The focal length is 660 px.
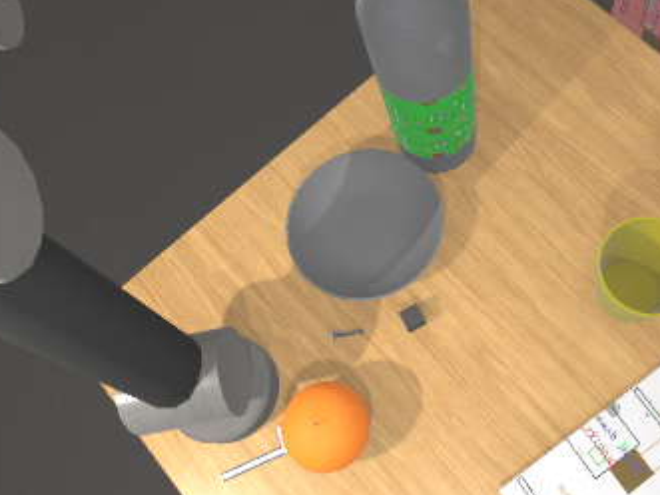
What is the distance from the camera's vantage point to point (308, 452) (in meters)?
0.59

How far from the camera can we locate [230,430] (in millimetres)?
642

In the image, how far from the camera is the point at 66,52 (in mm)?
1989

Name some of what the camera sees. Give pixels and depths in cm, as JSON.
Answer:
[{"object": "bowl", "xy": [365, 224], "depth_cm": 70.1}]

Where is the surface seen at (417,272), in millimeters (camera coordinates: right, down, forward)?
(88, 24, 647)

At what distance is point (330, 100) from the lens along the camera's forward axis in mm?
1757

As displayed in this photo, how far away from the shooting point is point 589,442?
577 millimetres

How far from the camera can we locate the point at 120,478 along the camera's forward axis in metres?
1.60

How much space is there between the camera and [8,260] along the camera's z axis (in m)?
0.34

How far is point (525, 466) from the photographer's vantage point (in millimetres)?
601
